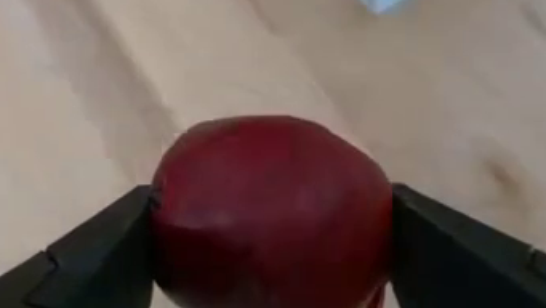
> In this picture, how far from the camera is the spot at (501, 159) (cm)?
Roughly 15.9 cm.
> In this picture, how far from the camera is the dark red ball near (273, 225) (cm)?
Roughly 9.0 cm.
> In this picture, how far from the camera is the spot at (389, 129) (cm)?
Roughly 16.4 cm.
